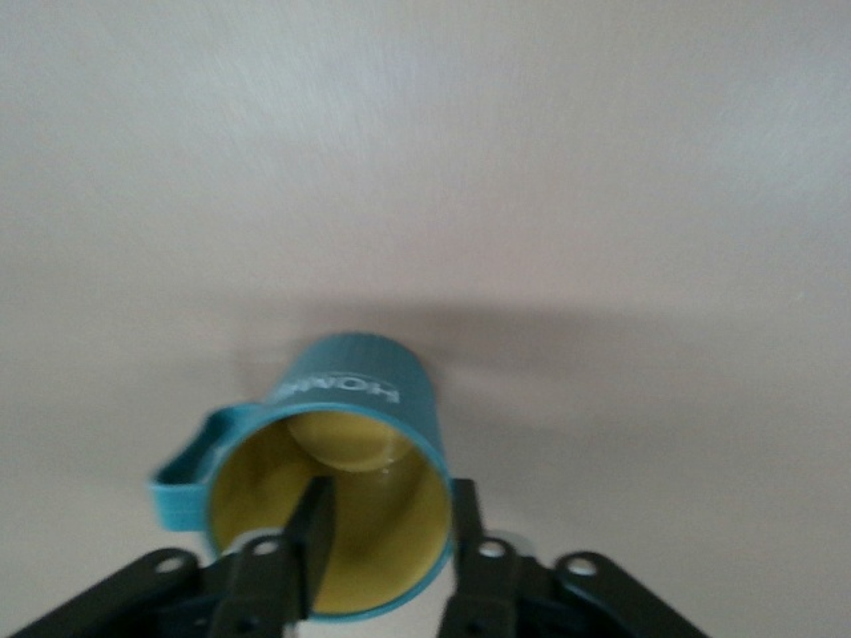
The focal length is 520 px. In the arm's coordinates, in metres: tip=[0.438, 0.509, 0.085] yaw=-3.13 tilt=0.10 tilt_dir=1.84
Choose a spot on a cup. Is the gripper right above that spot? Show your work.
Cup: pixel (376, 461)
Going straight down, the gripper lands at: (400, 399)
Gap right in the image ≈ -0.011 m
Gap up in the image ≈ -0.025 m
Image right, in the arm's axes = (cos(yaw), sin(yaw)) = (cos(-3.13), sin(-3.13)) = (-1.000, -0.012)
Image up, in the arm's axes = (-sin(yaw), cos(yaw)) = (0.012, -1.000)
Move = gap right × image right + gap up × image up = -0.011 × (-1.000, -0.012) + (-0.025) × (0.012, -1.000) = (0.011, 0.025) m
New position = tip + move = (0.438, 0.509) + (0.011, 0.025) = (0.449, 0.534) m
Distance to move = √(0.011² + 0.025²) = 0.027 m
Lined up (within 0.02 m)? 0.027 ≥ 0.02, so no
